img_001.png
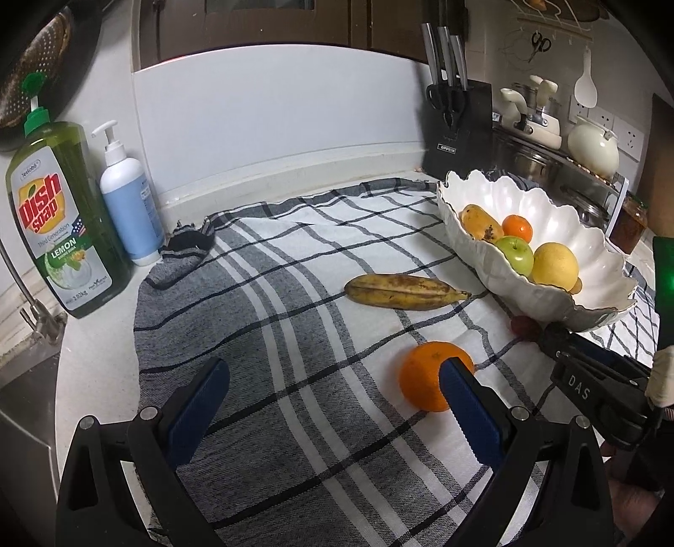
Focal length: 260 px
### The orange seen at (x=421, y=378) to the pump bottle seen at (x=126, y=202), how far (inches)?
12.7 inches

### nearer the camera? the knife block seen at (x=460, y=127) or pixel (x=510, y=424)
Pixel (x=510, y=424)

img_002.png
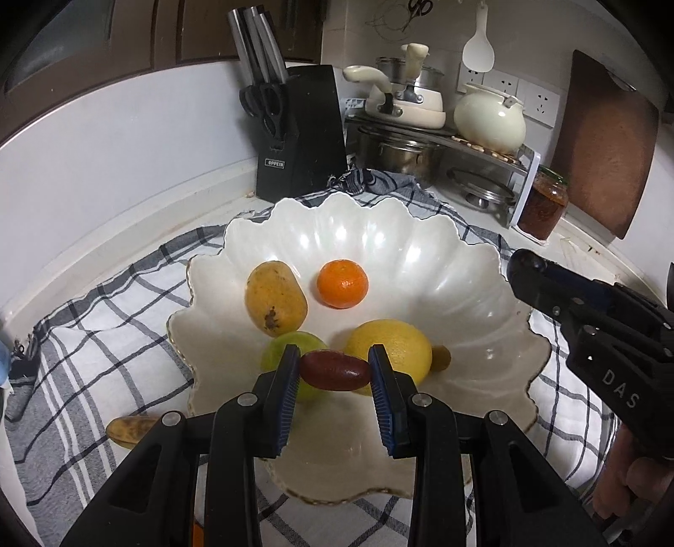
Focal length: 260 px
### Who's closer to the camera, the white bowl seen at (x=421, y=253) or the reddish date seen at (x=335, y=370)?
The reddish date

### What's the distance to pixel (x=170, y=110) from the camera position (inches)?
9.6 inches

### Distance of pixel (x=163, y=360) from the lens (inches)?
7.4 inches

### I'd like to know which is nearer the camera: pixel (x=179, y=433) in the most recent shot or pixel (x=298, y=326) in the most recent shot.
Pixel (x=179, y=433) in the most recent shot

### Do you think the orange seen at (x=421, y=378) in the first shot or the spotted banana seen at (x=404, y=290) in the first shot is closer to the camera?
The orange

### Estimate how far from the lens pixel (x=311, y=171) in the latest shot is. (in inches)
15.2 inches

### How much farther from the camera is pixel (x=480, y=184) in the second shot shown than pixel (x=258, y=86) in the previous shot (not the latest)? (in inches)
8.1 inches

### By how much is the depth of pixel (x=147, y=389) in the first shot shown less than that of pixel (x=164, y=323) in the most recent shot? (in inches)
2.9 inches

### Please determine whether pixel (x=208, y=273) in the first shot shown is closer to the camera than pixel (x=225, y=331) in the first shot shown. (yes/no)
No

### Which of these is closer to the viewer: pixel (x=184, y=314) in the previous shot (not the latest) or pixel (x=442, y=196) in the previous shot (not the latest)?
Pixel (x=184, y=314) in the previous shot (not the latest)

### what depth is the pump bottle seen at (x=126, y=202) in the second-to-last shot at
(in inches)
8.2 inches

